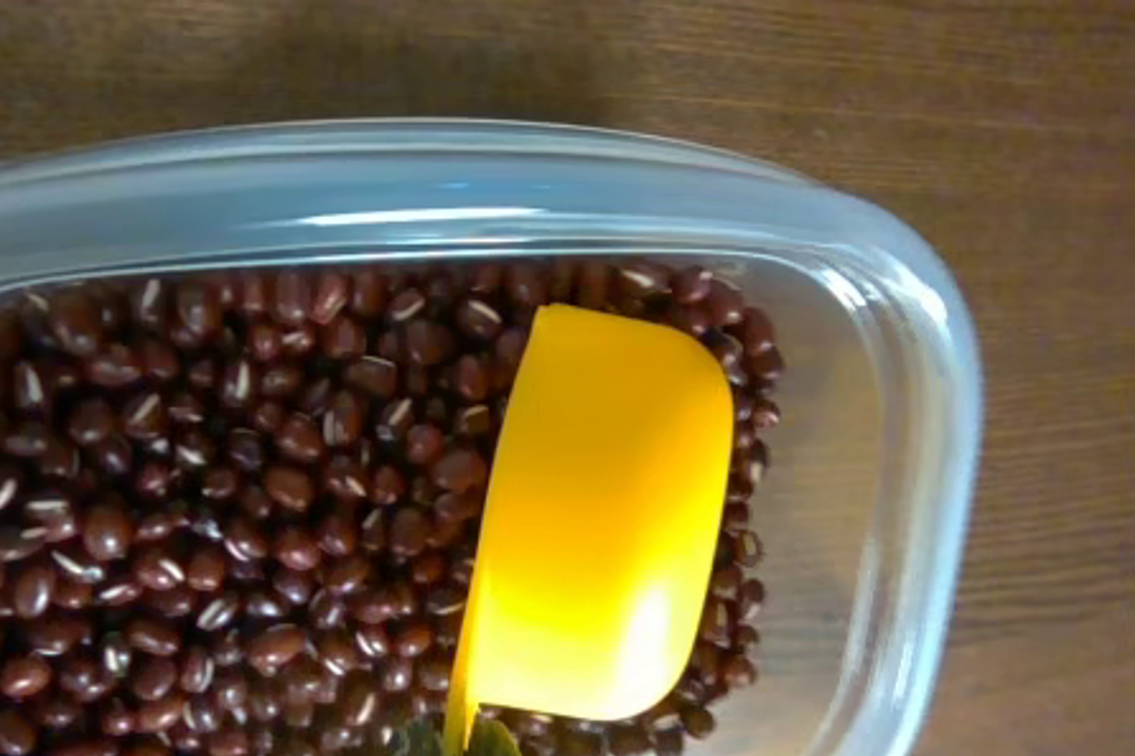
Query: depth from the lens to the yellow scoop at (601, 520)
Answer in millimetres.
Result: About 103 mm.
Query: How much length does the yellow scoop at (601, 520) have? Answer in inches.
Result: About 2.1 in.
